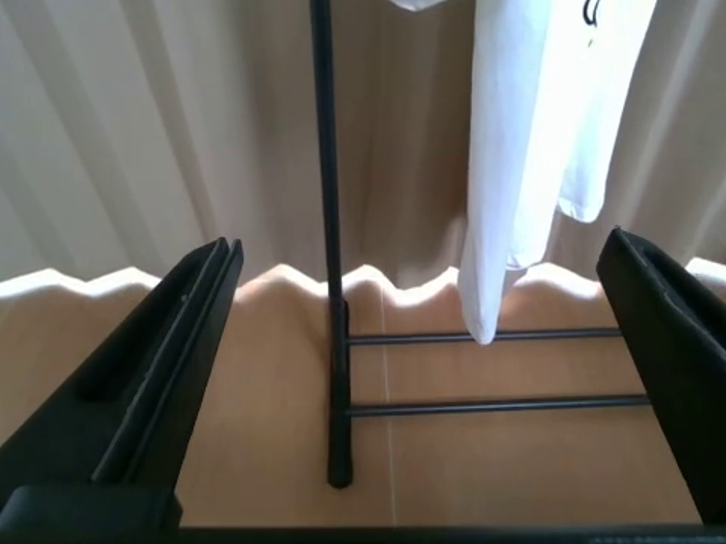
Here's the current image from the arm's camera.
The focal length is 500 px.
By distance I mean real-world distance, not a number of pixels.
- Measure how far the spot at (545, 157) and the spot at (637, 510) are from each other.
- 58.2 cm.
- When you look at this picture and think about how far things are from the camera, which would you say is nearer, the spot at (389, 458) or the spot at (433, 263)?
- The spot at (389, 458).
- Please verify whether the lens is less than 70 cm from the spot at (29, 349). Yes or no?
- No.
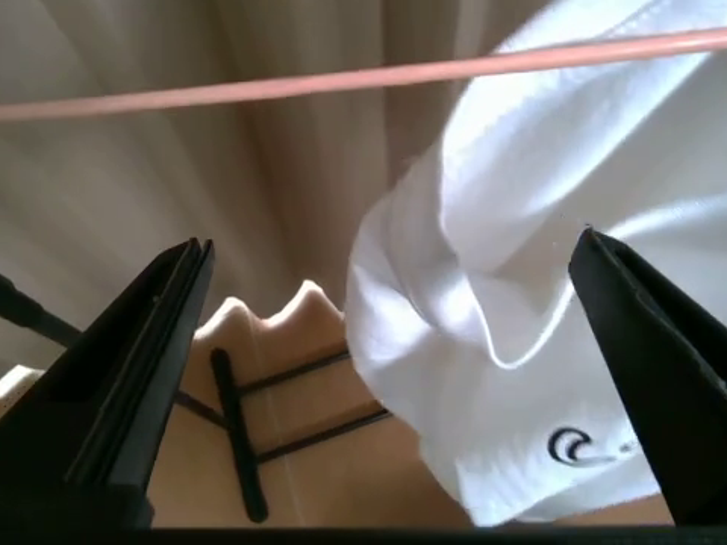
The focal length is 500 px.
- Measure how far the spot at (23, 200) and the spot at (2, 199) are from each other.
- 2.6 cm.
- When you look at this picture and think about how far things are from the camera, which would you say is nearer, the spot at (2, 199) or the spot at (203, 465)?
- The spot at (2, 199).
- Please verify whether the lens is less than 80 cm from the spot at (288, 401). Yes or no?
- No.
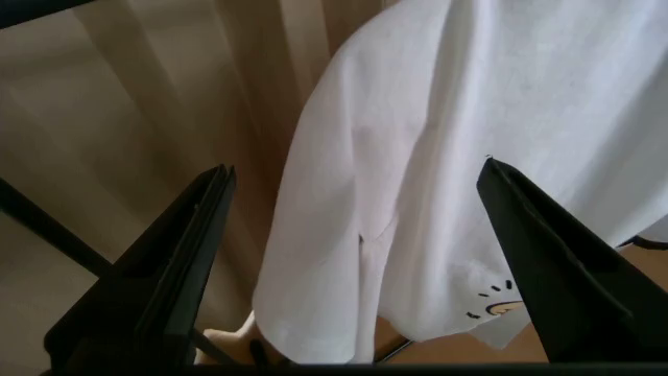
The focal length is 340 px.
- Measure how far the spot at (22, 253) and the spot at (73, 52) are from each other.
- 40.4 cm.
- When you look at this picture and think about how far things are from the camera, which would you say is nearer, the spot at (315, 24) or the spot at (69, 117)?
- The spot at (69, 117).
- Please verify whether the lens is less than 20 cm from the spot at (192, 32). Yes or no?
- No.
